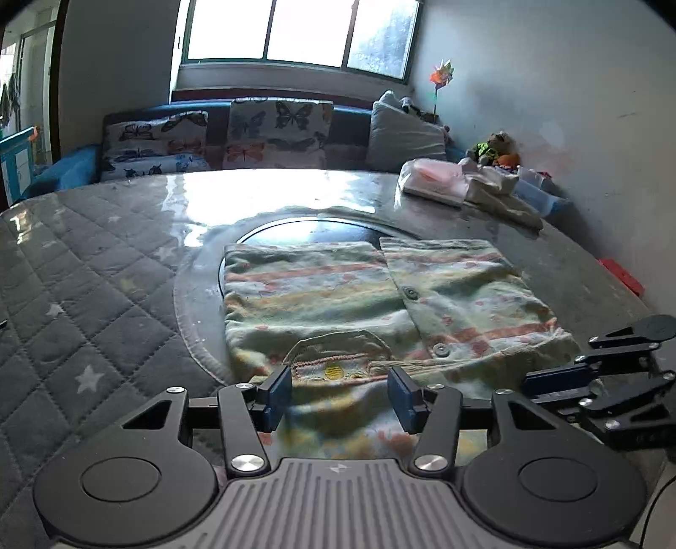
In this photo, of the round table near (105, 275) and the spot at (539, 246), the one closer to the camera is the round table near (105, 275).
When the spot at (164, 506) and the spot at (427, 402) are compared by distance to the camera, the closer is the spot at (164, 506).
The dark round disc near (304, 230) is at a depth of 37 centimeters.
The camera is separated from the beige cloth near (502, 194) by 61 centimeters.
